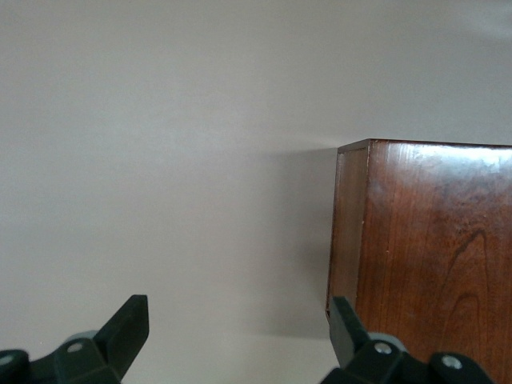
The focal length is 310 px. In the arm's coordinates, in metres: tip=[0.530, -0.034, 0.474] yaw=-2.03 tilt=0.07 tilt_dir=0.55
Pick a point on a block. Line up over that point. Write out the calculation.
Block: pixel (422, 243)
Where the gripper would land: (267, 213)
Gap right in the image ≈ 0.216 m
Gap up in the image ≈ -0.022 m
Image right, in the arm's axes = (cos(yaw), sin(yaw)) = (cos(-2.03), sin(-2.03)) = (-0.443, -0.896)
Image up, in the arm's axes = (-sin(yaw), cos(yaw)) = (0.896, -0.443)
Move = gap right * image right + gap up * image up = 0.216 * (-0.443, -0.896) + (-0.022) * (0.896, -0.443) = (-0.115, -0.184) m
Goal = tip + move = (0.530, -0.034) + (-0.115, -0.184) = (0.415, -0.218) m
Distance to move = sqrt((-0.115)^2 + (-0.184)^2) = 0.217 m
Lined up before moving (within 0.02 m)? 0.217 >= 0.02, so no
